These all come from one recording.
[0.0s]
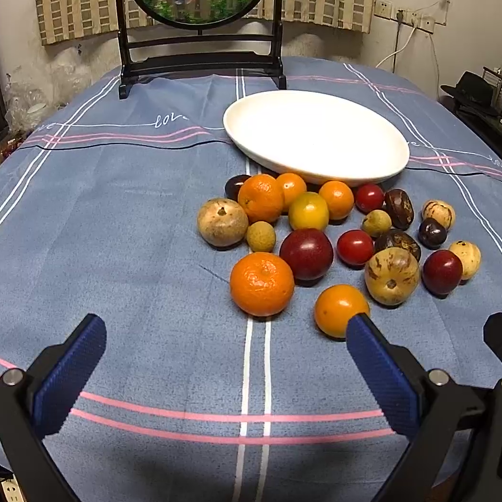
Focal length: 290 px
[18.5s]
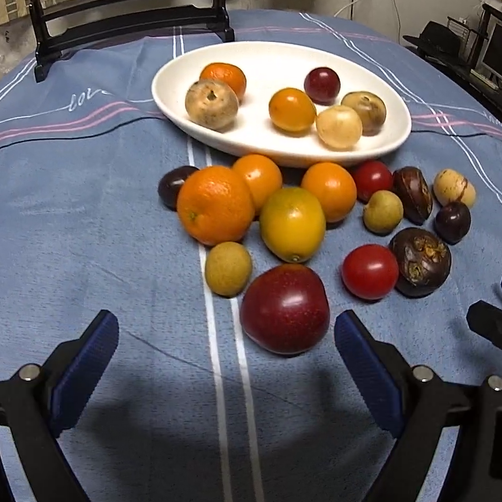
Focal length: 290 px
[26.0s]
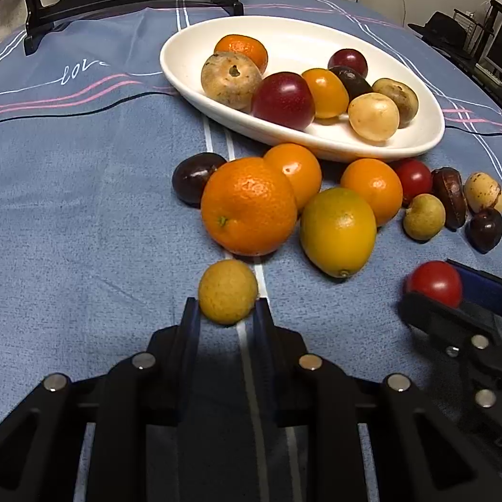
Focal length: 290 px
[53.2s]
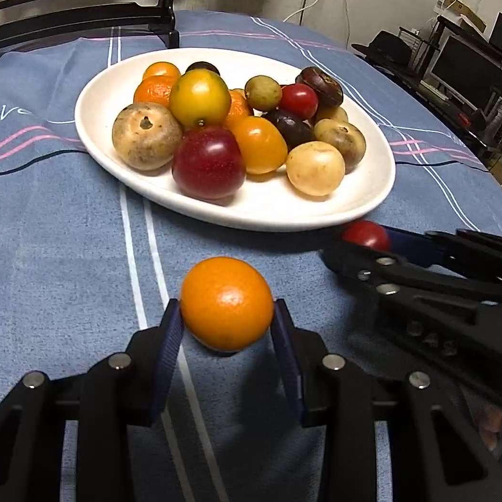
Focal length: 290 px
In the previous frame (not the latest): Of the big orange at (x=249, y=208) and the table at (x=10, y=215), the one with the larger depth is the table.
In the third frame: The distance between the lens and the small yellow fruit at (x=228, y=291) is 11.3 centimetres.
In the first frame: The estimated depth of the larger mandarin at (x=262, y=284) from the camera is 18.9 centimetres.
